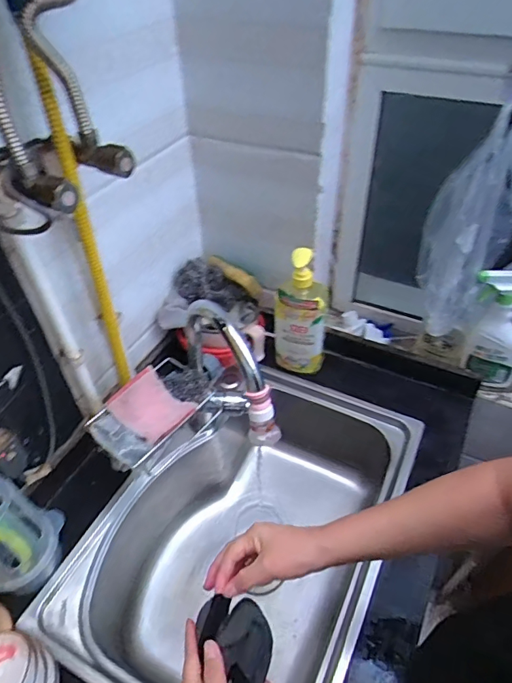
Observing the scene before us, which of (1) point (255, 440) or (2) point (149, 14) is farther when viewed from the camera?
(2) point (149, 14)

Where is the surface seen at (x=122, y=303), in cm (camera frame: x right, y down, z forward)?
(-24.2, -6.8, 84.9)

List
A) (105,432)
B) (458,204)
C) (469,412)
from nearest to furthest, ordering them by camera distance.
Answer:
(105,432)
(458,204)
(469,412)

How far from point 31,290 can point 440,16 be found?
2.154 ft

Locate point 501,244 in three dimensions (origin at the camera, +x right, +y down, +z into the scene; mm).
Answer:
(407, -160, 775)

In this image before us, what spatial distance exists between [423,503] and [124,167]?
0.482 metres

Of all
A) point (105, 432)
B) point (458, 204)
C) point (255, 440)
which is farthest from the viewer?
point (458, 204)

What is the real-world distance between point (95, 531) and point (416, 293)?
93.6 cm

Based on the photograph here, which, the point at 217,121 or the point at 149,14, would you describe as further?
the point at 217,121

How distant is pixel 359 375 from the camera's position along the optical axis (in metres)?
0.952

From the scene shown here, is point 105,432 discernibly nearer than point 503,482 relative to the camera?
No

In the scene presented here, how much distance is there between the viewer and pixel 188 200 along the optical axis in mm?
918

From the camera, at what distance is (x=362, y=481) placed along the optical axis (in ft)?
3.041

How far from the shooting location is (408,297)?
1252 mm

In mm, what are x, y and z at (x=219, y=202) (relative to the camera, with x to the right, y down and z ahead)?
(-70, -261, 881)

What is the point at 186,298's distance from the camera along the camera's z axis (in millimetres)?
931

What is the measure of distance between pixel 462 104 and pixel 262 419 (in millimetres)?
562

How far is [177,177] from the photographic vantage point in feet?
2.843

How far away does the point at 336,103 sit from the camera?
76.6 cm

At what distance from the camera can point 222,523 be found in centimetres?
89.5

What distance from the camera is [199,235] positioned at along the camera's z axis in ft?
3.177

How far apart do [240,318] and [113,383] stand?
290 millimetres

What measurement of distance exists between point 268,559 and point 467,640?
32.4cm
